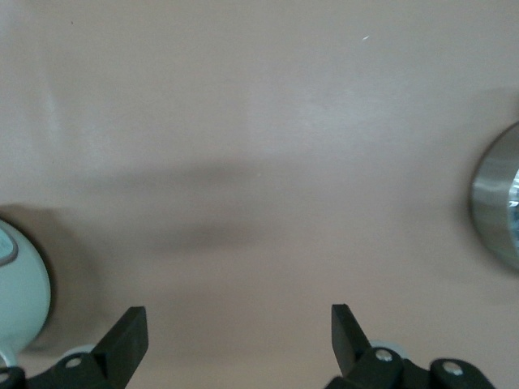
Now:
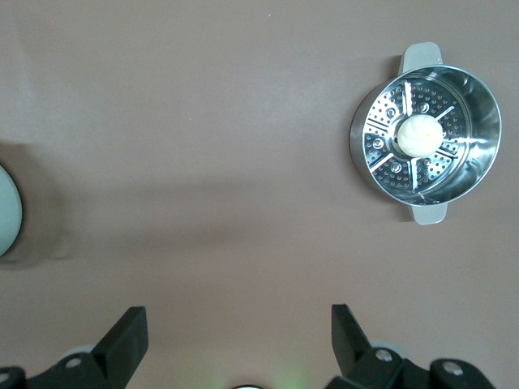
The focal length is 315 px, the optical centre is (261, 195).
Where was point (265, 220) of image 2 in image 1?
[354, 299]
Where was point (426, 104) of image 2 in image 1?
out of view
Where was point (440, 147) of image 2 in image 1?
out of view
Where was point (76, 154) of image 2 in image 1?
[115, 220]
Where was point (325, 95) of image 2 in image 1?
[438, 140]
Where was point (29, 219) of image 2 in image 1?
[59, 297]
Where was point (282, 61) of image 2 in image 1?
[381, 98]
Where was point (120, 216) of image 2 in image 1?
[169, 295]
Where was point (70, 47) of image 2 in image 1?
[107, 89]
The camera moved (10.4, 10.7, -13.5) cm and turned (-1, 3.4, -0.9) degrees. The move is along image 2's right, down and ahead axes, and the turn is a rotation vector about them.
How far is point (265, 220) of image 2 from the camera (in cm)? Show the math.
Same point in image 1: (354, 299)
Lens distortion: small
With the camera's turn undone = (354, 299) rotated by (1, -3.4, 0.9) degrees = (332, 293)
Disparity in y = 293 - 220 = 73 px
Pixels from centre = 293 - 195 = 98 px
Depth = (focal length * move down - pixels from centre * move ahead) / disparity = (315 * 10.7 - 98 * (-13.5)) / 73 = (3370.5 - (-1323)) / 73 = 4693.5 / 73 = 64.3 cm
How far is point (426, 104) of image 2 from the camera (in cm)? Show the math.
Same point in image 1: out of view, so can't triangulate
Depth by eye ~ 58.6 cm
